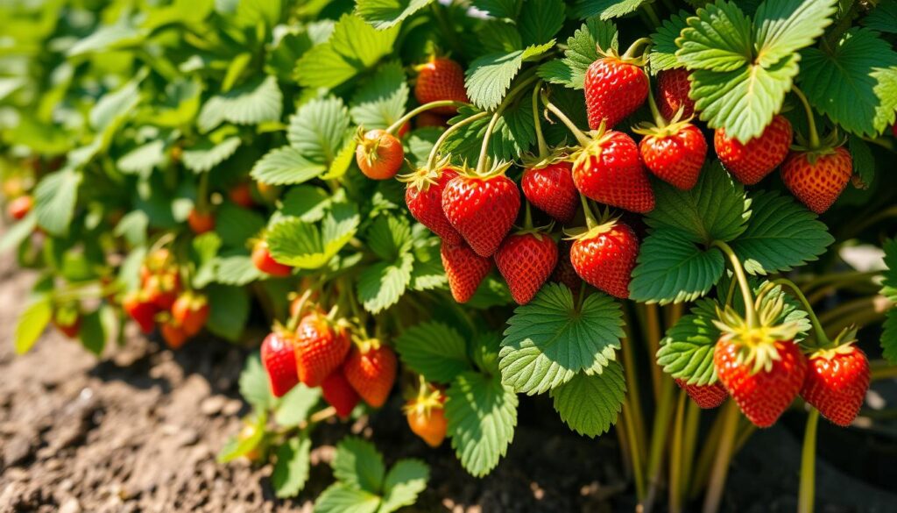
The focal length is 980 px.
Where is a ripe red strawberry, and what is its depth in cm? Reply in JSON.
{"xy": [762, 381], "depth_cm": 40.6}
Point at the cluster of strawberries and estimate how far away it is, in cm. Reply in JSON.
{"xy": [328, 360], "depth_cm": 52.9}
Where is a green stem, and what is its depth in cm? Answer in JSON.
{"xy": [498, 115], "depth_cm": 47.1}
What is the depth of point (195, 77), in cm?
66.9
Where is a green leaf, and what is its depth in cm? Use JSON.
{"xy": [558, 338], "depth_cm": 45.5}
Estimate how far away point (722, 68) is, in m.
0.423
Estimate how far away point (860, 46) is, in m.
0.439
